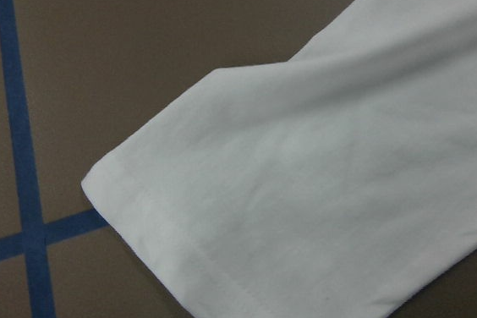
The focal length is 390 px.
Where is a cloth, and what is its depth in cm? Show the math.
Location: (304, 189)
Endpoints: (297, 53), (452, 264)
Apparent size = √((452 - 297)² + (264 - 53)²) = 262 px
Actual size ≈ 12.1 cm
Depth = focal length · actual size / apparent size = 390 · 12.1 / 262 = 18.0 cm
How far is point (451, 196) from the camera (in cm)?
17.9
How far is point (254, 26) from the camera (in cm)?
21.3
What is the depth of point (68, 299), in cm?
17.0
